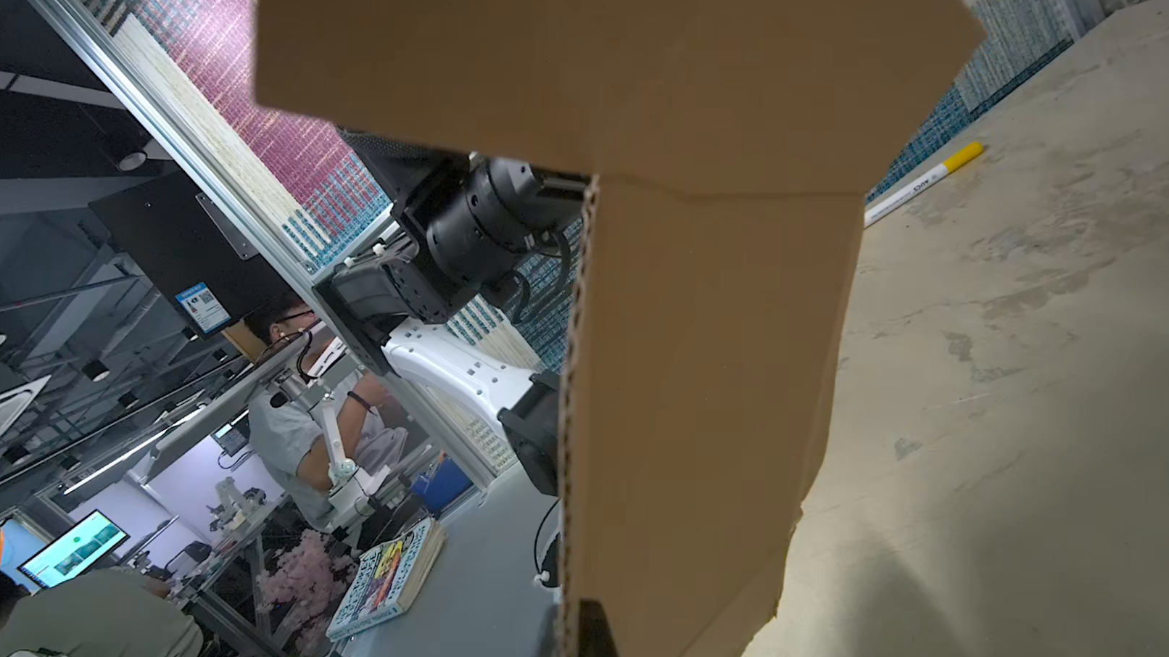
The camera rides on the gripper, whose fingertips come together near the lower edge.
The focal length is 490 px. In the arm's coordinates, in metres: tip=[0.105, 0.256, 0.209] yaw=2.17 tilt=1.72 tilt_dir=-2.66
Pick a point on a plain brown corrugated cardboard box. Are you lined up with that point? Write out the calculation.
Plain brown corrugated cardboard box: at (721, 65)
Going straight down, the gripper lands: below the picture
Offset right in the picture ≈ 0.076 m
Offset up in the picture ≈ 0.007 m
Picture right, in the arm's axes = (cos(yaw), sin(yaw)) = (cos(2.17), sin(2.17)) = (-0.564, 0.826)
Picture up, in the arm's axes = (-sin(yaw), cos(yaw)) = (-0.826, -0.564)
Move = offset right * picture right + offset up * picture up = 0.076 * (-0.564, 0.826) + 0.007 * (-0.826, -0.564) = (-0.049, 0.059) m
New position = tip + move = (0.105, 0.256) + (-0.049, 0.059) = (0.056, 0.315) m
Distance to move = sqrt((-0.049)^2 + 0.059^2) = 0.077 m
Lined up (within 0.02 m)? 0.077 >= 0.02, so no
